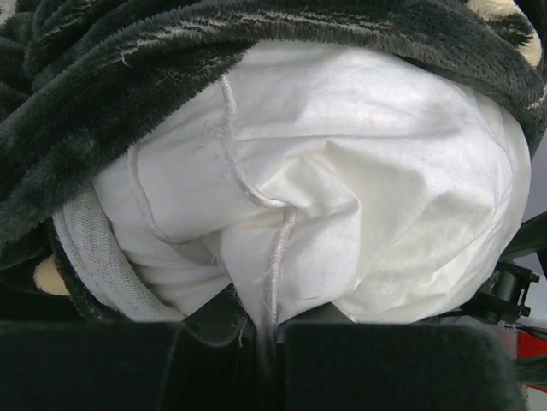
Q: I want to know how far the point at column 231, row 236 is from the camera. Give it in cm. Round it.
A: 10 centimetres.
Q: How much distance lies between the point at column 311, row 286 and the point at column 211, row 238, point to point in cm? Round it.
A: roughly 3 centimetres
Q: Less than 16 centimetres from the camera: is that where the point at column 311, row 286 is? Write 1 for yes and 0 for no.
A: 1
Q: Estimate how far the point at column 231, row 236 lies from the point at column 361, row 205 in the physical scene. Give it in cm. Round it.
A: approx 4 centimetres
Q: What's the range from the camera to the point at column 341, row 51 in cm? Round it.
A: The camera is 10 centimetres from the point at column 341, row 51.
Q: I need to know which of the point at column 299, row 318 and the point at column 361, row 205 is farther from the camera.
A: The point at column 361, row 205, it's more distant.
